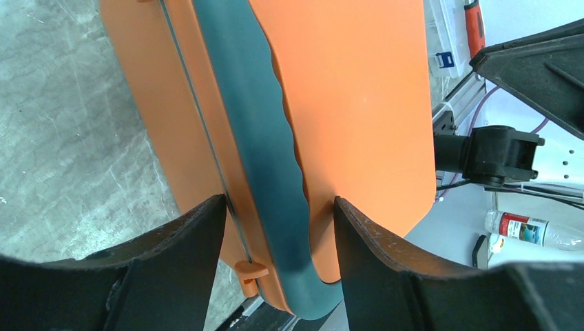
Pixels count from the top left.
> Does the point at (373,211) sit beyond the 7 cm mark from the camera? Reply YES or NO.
YES
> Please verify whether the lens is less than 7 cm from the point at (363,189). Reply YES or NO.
NO
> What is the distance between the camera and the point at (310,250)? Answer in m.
0.144 m
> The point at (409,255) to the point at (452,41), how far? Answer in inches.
19.2 in
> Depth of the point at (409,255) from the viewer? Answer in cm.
7.7 cm
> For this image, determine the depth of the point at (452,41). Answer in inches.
17.9 in
